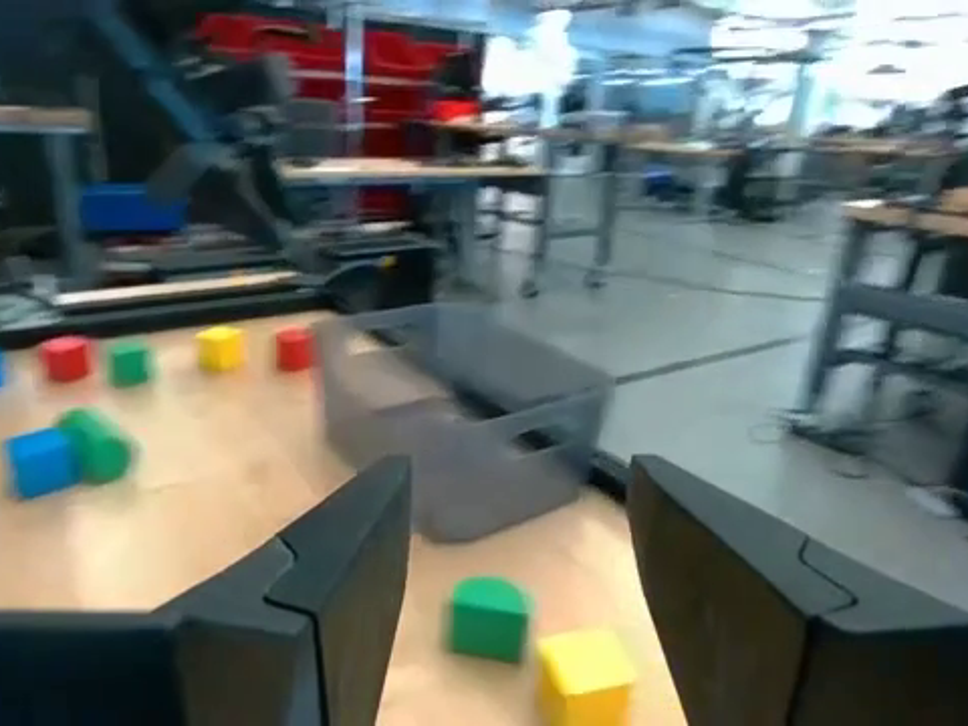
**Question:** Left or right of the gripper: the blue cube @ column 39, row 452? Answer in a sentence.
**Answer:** In the photo, the blue cube @ column 39, row 452 is found to the left of the gripper.

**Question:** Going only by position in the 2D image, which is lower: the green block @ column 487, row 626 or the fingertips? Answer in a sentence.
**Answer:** In the 2D image, the green block @ column 487, row 626 appears lower than the fingertips.

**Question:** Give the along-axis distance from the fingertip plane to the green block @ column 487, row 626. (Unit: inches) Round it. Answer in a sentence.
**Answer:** Moving straight along its axis, the tool tip reaches the level of the green block @ column 487, row 626 after 6 in.

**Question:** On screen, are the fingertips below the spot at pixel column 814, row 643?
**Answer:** No.

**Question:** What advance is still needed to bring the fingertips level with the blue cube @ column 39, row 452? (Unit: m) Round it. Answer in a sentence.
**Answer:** The fingertips would draw even with the blue cube @ column 39, row 452 after a forward move of 0.26 m.

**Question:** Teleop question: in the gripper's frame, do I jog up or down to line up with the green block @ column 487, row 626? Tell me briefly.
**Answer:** It's down in the gripper's frame.

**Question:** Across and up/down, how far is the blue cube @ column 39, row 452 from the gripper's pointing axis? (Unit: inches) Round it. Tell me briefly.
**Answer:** You'd move 10 in to the left and 5 in down.

